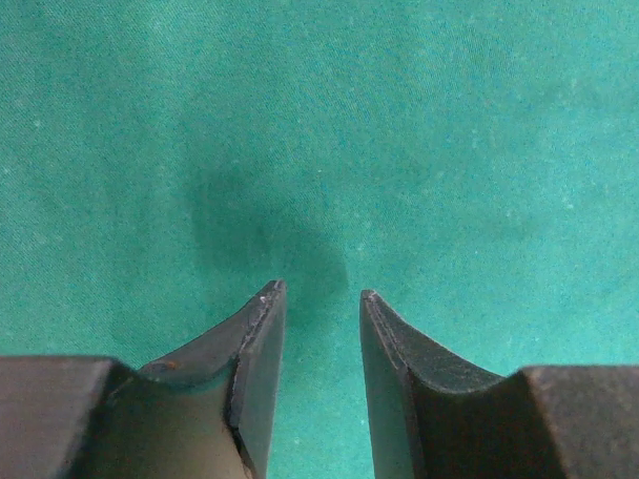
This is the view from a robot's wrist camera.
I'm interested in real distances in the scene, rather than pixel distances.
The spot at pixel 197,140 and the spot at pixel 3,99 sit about 56 mm from each other.
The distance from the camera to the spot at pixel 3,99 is 122 mm.
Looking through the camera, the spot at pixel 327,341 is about 168 mm away.
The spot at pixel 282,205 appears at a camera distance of 150 mm.
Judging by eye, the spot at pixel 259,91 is 138 mm from the camera.
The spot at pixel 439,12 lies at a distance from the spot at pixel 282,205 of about 89 mm.
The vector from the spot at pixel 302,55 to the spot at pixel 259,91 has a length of 19 mm.
